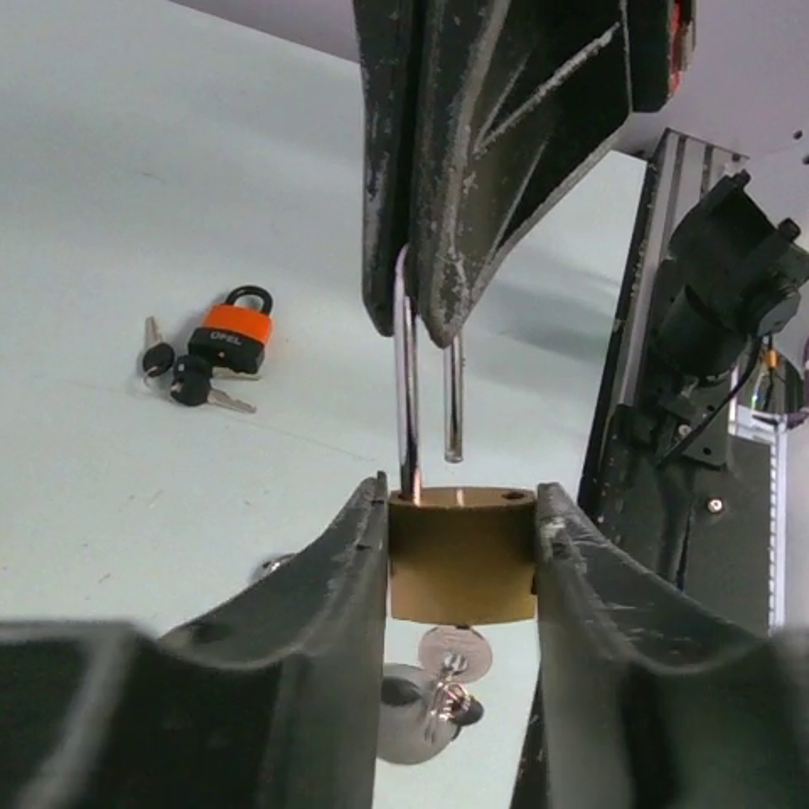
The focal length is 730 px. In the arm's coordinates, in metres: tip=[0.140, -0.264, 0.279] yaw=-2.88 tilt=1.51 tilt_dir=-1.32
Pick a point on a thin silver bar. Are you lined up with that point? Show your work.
Thin silver bar: pixel (405, 319)
Going straight down, the gripper lands at: (379, 761)
Gap right in the image ≈ -0.017 m (as if seen from straight overhead; perspective puts the point's pixel right of the landing spot)
Gap up in the image ≈ 0.022 m
Image right, in the arm's axes = (cos(yaw), sin(yaw)) = (cos(-2.88), sin(-2.88)) = (-0.966, -0.259)
Image up, in the arm's axes = (-sin(yaw), cos(yaw)) = (0.259, -0.966)
Move = gap right × image right + gap up × image up = -0.017 × (-0.966, -0.259) + 0.022 × (0.259, -0.966) = (0.022, -0.017) m
Goal = tip + move = (0.140, -0.264) + (0.022, -0.017) = (0.162, -0.281) m
Distance to move = √(0.022² + (-0.017)²) = 0.028 m
Lined up (within 0.02 m)? 0.028 ≥ 0.02, so no
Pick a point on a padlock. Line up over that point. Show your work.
Padlock: pixel (231, 336)
Going straight down, the gripper lands at: (379, 761)
Gap right in the image ≈ -0.116 m
Gap up in the image ≈ 0.243 m
Image right, in the arm's axes = (cos(yaw), sin(yaw)) = (cos(-2.88), sin(-2.88)) = (-0.966, -0.259)
Image up, in the arm's axes = (-sin(yaw), cos(yaw)) = (0.259, -0.966)
Move = gap right × image right + gap up × image up = -0.116 × (-0.966, -0.259) + 0.243 × (0.259, -0.966) = (0.175, -0.205) m
Goal = tip + move = (0.140, -0.264) + (0.175, -0.205) = (0.315, -0.469) m
Distance to move = √(0.175² + (-0.205)²) = 0.270 m
Already lined up (within 0.02 m)? 0.270 ≥ 0.02, so no
